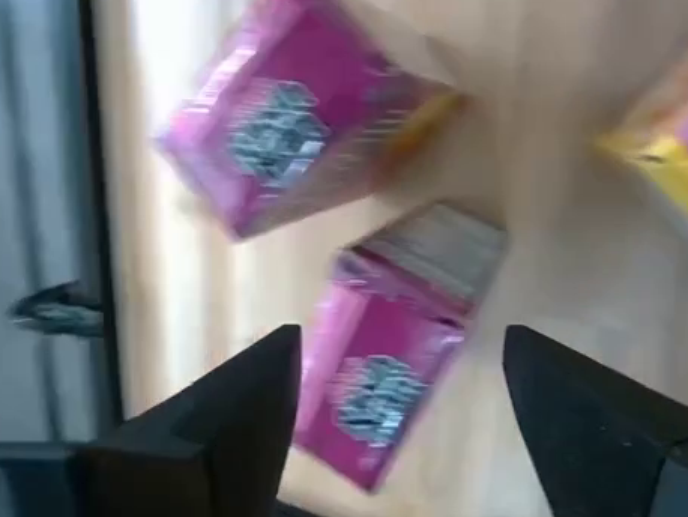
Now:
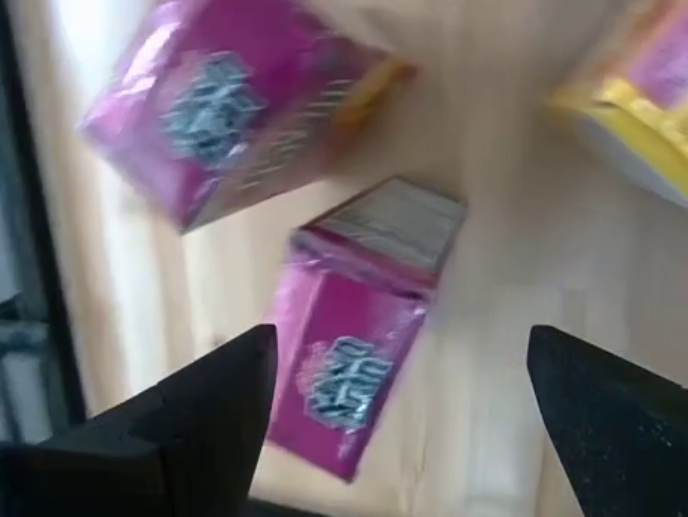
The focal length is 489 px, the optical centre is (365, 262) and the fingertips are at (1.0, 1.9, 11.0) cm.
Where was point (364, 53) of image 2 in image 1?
[423, 87]
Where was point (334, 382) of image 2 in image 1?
[365, 397]
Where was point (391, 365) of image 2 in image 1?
[422, 386]
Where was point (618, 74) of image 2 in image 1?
[668, 130]
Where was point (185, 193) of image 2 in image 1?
[242, 205]
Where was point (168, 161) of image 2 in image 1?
[230, 175]
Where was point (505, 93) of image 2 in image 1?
[557, 129]
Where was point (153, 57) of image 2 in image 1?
[227, 80]
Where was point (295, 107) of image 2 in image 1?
[351, 134]
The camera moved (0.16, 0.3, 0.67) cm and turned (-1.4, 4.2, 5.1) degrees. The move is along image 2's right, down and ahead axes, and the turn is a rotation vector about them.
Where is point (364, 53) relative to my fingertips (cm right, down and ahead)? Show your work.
In image 1: (423, 87)
Lens distortion: small
Without the rotation = (423, 87) rotated by (1.4, -4.2, -5.1) degrees = (371, 71)
Disparity in y = 71 - 53 = 18 px
Pixels from centre = 71 - 262 = -191 px
Depth = (focal length · move down - pixels from centre · move ahead) / disparity = (489 · 0.3 - (-191) · 0.67) / 18 = (146.7 - (-127.97)) / 18 = 274.67 / 18 = 15.3 cm
Right of the camera = (x - centre x) · depth / focal length = (364 - 365) · 15.3 / 489 = 0.0 cm
Down from the camera = (y - centre y) · depth / focal length = (53 - 262) · 15.3 / 489 = -6.5 cm
Offset = (right, down, depth) - fingertips = (0.0, -6.5, 15.3) - (1.0, 1.9, 11.0) = (-1.0, -8.4, 4.3) cm
If I closed now, would that point be between the fingertips? no
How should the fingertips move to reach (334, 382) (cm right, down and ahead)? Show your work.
In image 1: (365, 397)
Lens distortion: small
Without the rotation = (365, 397) rotated by (1.4, -4.2, -5.1) degrees = (341, 386)
Disparity in x = 341 - 334 = 7 px, too small to triangulate
Estimated depth ≈ 14.1 cm
Right of the camera = (x - centre x) · depth / focal length = (334 - 365) · 14.1 / 489 = -0.9 cm
Down from the camera = (y - centre y) · depth / focal length = (382 - 262) · 14.1 / 489 = 3.5 cm
Offset = (right, down, depth) - fingertips = (-0.9, 3.5, 14.1) - (1.0, 1.9, 11.0) = (-1.9, 1.6, 3.1) cm
If I closed now, would that point be between the fingertips? no
